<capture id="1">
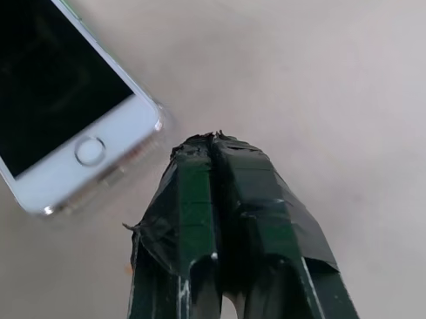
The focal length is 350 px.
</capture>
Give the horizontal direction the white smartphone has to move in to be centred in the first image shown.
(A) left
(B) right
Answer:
B
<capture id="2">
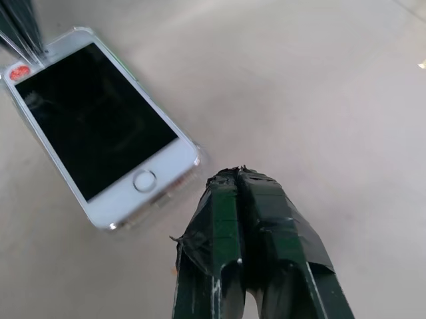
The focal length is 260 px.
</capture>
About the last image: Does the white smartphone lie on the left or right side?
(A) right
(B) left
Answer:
B
